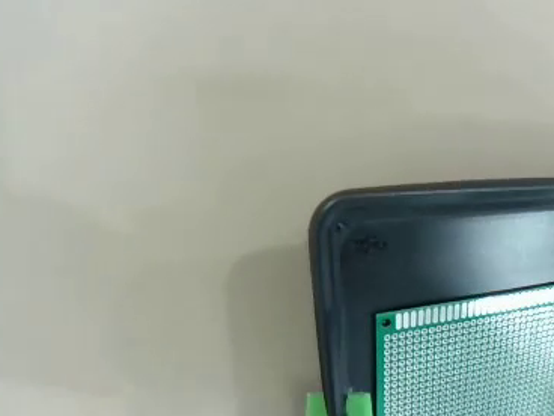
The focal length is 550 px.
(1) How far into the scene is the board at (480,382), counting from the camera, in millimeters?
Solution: It's 172 millimeters away.
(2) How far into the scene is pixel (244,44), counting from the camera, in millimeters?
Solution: It's 143 millimeters away.
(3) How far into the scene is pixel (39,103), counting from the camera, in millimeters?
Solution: It's 140 millimeters away.
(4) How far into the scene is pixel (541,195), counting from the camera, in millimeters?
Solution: It's 135 millimeters away.
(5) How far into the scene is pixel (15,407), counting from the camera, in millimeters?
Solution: It's 158 millimeters away.
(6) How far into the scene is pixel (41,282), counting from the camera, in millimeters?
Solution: It's 151 millimeters away.
